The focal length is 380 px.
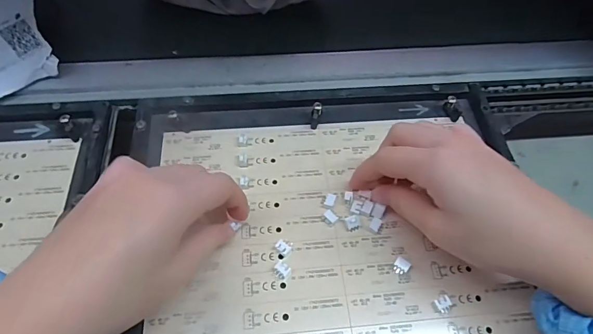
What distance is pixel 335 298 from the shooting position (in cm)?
25.6

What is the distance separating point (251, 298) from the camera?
0.254 meters

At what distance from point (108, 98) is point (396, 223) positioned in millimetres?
257

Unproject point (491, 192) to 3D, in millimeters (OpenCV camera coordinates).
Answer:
(108, 14, 213)

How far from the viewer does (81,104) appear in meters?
0.324

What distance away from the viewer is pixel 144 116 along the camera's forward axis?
31.9 cm

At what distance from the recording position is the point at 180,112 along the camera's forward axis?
1.050 feet

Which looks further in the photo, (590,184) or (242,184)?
(590,184)

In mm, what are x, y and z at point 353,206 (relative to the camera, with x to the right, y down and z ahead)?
(43, 30, 287)

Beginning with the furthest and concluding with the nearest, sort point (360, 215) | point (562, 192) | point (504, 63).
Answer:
point (562, 192), point (504, 63), point (360, 215)

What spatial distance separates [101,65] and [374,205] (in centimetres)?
26.8

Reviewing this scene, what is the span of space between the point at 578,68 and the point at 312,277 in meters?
0.328

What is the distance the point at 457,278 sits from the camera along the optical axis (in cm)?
26.8

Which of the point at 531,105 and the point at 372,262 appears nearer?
the point at 372,262

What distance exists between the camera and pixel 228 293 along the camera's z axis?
0.255m

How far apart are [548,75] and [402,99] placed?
15.3 centimetres

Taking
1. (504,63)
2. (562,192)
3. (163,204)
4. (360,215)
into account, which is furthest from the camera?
(562,192)

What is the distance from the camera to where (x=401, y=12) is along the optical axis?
48.8 cm

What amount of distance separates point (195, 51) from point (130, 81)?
7.0cm

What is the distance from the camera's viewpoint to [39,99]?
12.92 inches

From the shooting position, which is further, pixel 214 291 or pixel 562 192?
pixel 562 192

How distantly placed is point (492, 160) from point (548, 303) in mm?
89

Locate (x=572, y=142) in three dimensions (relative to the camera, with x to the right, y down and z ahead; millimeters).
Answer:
(329, -29, 458)
